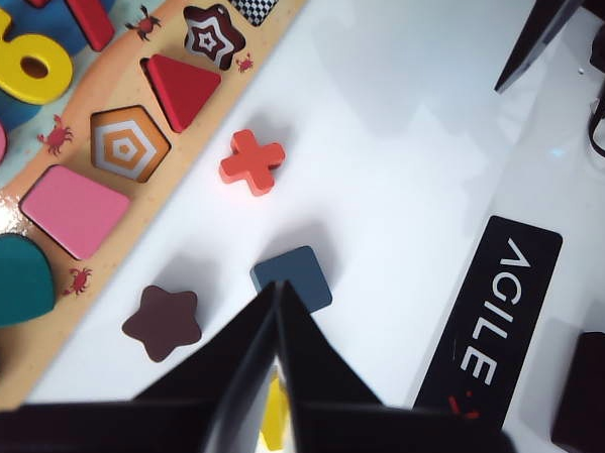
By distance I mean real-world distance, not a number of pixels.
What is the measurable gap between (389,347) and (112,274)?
15.6 centimetres

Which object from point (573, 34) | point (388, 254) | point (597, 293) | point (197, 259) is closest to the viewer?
point (197, 259)

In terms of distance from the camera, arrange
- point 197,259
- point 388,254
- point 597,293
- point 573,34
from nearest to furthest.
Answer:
point 197,259, point 388,254, point 597,293, point 573,34

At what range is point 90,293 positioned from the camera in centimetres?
21.9

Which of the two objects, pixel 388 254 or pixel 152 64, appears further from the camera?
pixel 388 254

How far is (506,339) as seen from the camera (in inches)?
11.83

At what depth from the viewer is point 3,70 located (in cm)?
19.8

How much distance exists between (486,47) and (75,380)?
35.0 centimetres

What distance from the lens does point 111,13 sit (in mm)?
231

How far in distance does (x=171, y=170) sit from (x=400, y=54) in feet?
0.60

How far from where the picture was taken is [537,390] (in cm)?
30.0

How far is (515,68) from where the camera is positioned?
0.576 ft

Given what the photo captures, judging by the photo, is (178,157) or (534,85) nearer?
(178,157)

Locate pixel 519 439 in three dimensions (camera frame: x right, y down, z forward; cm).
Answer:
(13.5, 13.3, 28.7)

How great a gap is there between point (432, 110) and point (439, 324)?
0.480ft

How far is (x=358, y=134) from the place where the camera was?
0.30 m

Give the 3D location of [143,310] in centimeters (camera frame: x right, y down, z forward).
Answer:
(-7.7, 4.1, 22.5)

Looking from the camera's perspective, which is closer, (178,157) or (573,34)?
(178,157)

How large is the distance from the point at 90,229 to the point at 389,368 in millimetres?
176

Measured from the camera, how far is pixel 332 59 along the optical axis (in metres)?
0.30

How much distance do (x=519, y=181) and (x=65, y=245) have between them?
11.68 inches

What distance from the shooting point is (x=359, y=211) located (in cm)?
28.2

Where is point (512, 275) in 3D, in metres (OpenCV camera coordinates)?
(0.143, 0.034, 0.314)
